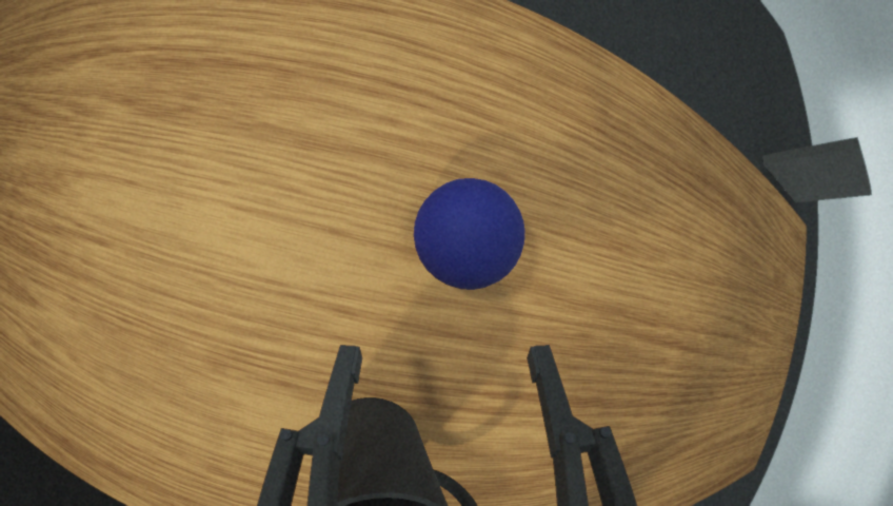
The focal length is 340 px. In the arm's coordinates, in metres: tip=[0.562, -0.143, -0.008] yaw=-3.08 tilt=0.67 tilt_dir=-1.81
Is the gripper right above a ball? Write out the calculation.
Ball: pixel (469, 233)
Going straight down, the gripper lands at: (415, 319)
Offset right in the image ≈ 0.016 m
Offset up in the image ≈ 0.055 m
Image right, in the arm's axes = (cos(yaw), sin(yaw)) = (cos(-3.08), sin(-3.08)) = (-0.998, -0.062)
Image up, in the arm's axes = (-sin(yaw), cos(yaw)) = (0.062, -0.998)
Move = offset right × image right + offset up × image up = 0.016 × (-0.998, -0.062) + 0.055 × (0.062, -0.998) = (-0.013, -0.056) m
Goal = tip + move = (0.562, -0.143) + (-0.013, -0.056) = (0.549, -0.199) m
Length of the move = √((-0.013)² + (-0.056)²) = 0.057 m
Lined up (within 0.02 m)? 0.057 ≥ 0.02, so no
